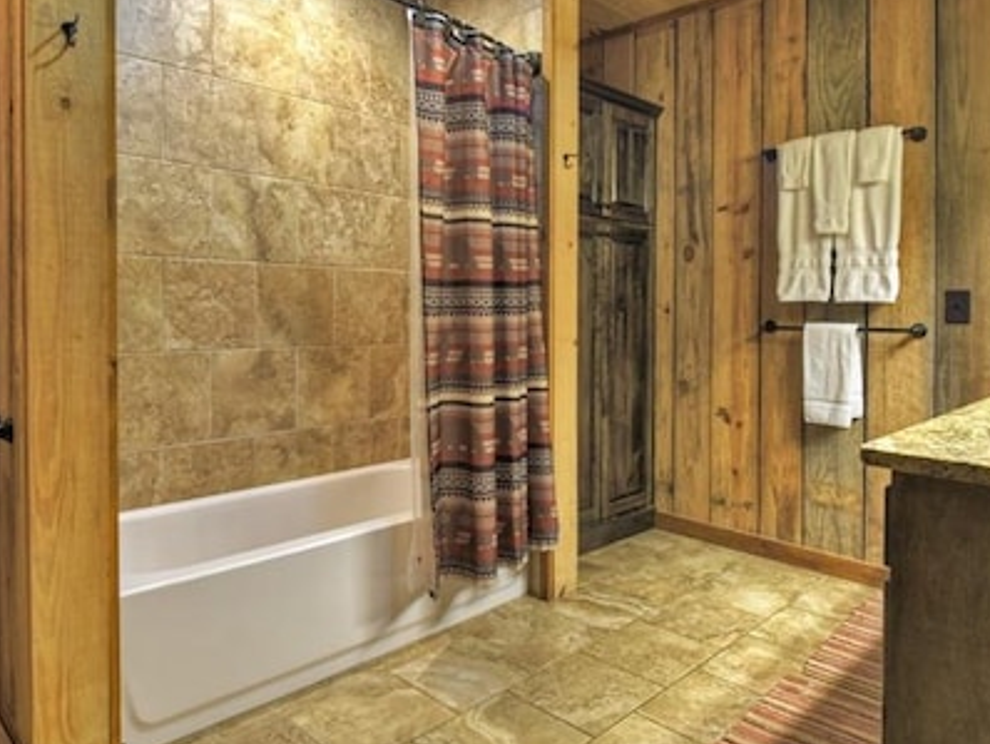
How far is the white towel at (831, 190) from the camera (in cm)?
264.5
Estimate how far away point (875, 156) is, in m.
2.549
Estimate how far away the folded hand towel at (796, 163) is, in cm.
275.0
